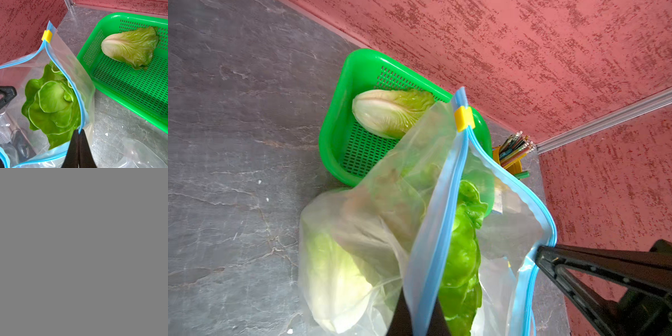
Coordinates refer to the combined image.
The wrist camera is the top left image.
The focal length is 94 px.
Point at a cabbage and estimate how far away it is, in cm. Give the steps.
Pixel: (131, 46)
Endpoints: (114, 33), (153, 52)
Apparent span = √((153 - 114)² + (52 - 33)²) = 43 px
Actual span ≈ 14.0 cm
Distance from the camera = focal length · actual span / apparent span = 94 · 14.0 / 43 = 30.6 cm
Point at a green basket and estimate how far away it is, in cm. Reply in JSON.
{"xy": [137, 94], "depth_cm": 33.0}
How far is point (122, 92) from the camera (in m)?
0.347
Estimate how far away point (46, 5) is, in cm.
52.8
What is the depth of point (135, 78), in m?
0.344
